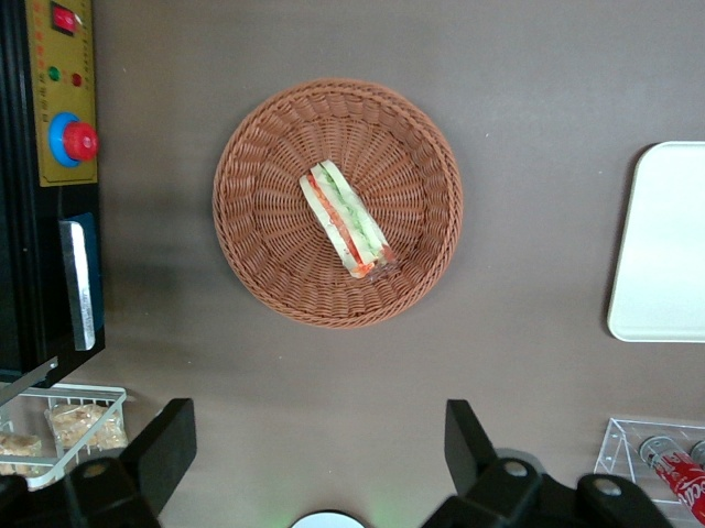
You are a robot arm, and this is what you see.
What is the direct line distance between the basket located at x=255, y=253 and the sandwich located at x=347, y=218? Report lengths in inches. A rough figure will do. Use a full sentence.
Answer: The distance separating the basket located at x=255, y=253 and the sandwich located at x=347, y=218 is roughly 6 inches.
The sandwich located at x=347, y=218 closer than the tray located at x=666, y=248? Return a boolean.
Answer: true
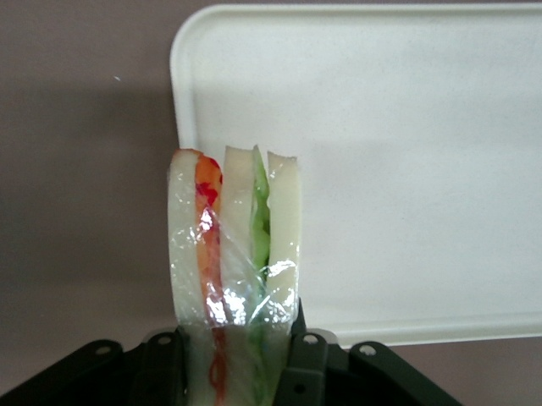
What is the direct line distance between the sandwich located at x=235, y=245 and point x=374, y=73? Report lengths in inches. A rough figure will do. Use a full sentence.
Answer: The distance separating the sandwich located at x=235, y=245 and point x=374, y=73 is roughly 6 inches.
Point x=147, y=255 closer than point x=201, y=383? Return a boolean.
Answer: false
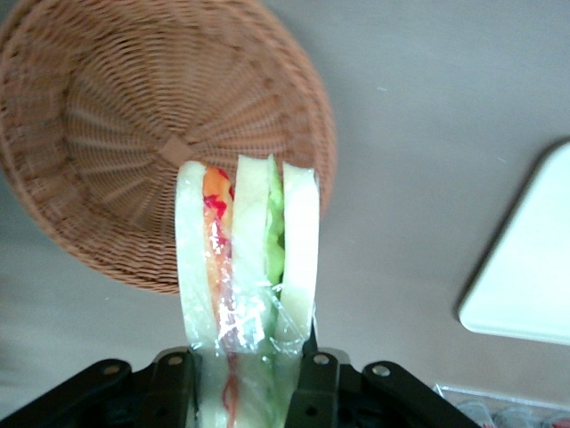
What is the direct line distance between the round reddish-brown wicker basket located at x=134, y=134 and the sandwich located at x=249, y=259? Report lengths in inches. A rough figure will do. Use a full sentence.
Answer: The distance separating the round reddish-brown wicker basket located at x=134, y=134 and the sandwich located at x=249, y=259 is roughly 10 inches.
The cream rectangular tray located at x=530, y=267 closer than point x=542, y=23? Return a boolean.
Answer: false
